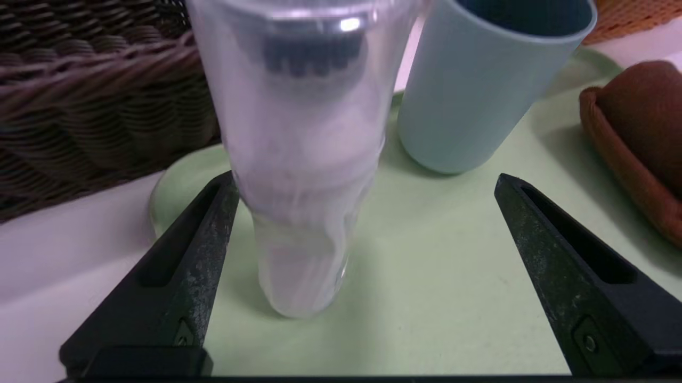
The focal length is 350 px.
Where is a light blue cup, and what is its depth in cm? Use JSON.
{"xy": [498, 44], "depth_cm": 13.7}
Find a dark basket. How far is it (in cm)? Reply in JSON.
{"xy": [107, 112], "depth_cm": 14.2}
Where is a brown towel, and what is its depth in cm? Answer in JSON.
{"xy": [631, 109], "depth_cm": 20.8}
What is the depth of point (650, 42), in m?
0.35
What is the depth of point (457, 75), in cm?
15.8
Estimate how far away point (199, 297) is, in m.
0.09
